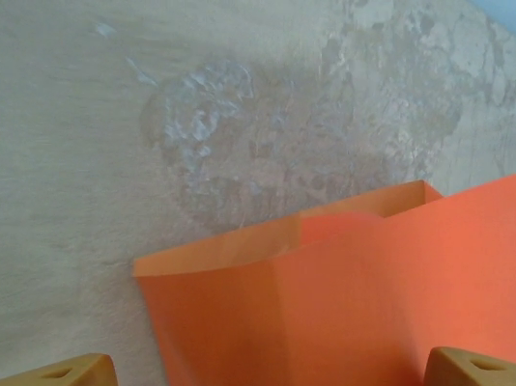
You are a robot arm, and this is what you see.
Lining up the fingers on the orange paper seen at 299,323 means moving them 0.3 inches to the right and 0.8 inches up.
